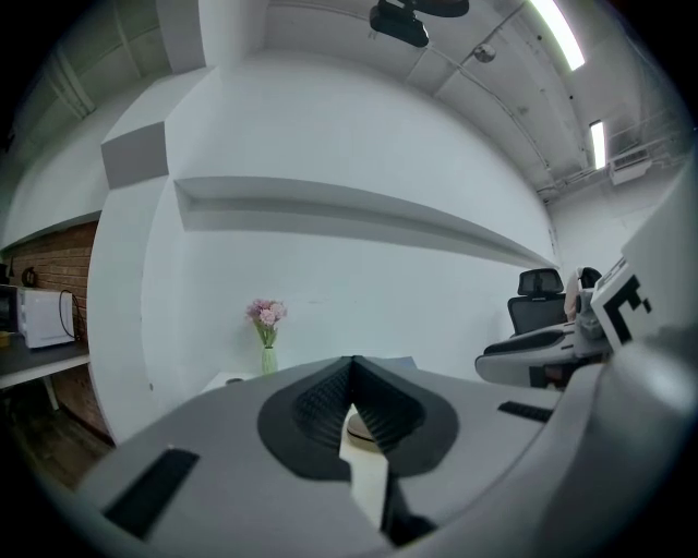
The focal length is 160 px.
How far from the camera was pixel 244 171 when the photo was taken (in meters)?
0.44

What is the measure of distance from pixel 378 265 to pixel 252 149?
2.288 ft

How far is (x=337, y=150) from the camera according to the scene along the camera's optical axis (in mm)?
551

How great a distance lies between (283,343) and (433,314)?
77.4 cm

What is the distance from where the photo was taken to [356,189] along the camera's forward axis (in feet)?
1.86

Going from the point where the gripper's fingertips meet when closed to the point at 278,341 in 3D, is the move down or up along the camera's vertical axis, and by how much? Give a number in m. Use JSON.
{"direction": "down", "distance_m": 0.186}

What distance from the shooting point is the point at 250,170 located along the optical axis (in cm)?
44.4

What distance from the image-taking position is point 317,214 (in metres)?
0.67

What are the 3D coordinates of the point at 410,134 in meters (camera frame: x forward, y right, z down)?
(0.711, 0.329, -0.806)

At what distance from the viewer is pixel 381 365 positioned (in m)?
0.10

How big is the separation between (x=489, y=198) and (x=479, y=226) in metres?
0.37

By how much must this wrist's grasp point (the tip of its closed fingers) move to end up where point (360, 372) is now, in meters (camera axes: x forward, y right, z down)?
(-0.012, -0.002, 0.007)

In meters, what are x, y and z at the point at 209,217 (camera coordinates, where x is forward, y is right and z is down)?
(0.518, -0.567, -0.249)

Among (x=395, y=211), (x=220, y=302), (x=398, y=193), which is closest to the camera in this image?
(x=220, y=302)

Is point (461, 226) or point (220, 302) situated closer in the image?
point (220, 302)

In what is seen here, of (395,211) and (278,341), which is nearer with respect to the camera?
(278,341)

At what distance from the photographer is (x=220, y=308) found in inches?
20.37

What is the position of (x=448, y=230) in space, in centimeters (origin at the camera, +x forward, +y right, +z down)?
(94.8, 62.6, -31.5)

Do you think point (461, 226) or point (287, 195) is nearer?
point (287, 195)

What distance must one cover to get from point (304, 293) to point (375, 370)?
1.885 ft

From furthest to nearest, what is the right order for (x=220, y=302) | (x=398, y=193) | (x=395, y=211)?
(x=395, y=211), (x=398, y=193), (x=220, y=302)

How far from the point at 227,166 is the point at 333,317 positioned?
0.69 meters

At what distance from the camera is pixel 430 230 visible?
0.90 meters

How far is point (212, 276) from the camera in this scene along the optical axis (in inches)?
20.25

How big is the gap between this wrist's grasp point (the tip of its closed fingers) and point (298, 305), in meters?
0.55

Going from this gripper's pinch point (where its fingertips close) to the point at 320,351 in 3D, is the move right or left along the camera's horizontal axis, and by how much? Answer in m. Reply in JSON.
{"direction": "left", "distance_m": 0.134}

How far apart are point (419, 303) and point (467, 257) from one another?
1.873 ft
